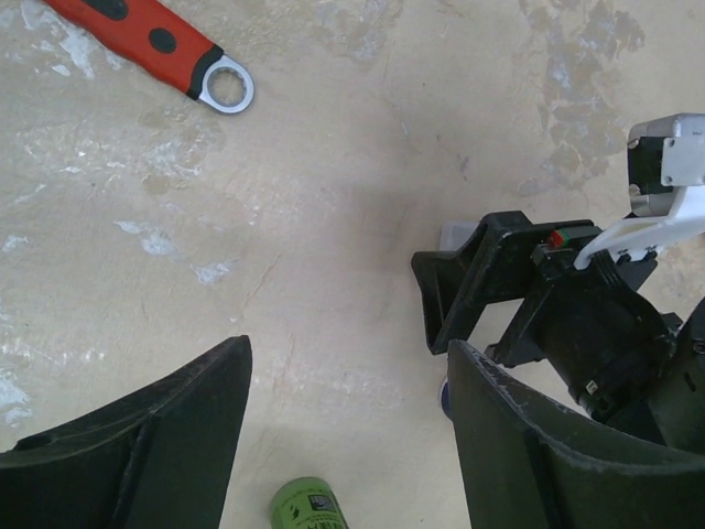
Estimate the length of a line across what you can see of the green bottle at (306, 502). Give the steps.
Physical size ≈ 4.8 cm
Edge pixels: (271, 502), (337, 502)
Size in pixels = 337 - 271 = 66 px
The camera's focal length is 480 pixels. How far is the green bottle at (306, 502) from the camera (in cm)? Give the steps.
Depth = focal length × physical size / size in pixels = 480 × 4.8 / 66 = 34.9 cm
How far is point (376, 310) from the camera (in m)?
0.348
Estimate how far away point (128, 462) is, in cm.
7.0
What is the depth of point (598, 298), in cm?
23.1
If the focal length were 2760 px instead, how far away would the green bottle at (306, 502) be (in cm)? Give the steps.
Depth = focal length × physical size / size in pixels = 2760 × 4.8 / 66 = 200.7 cm
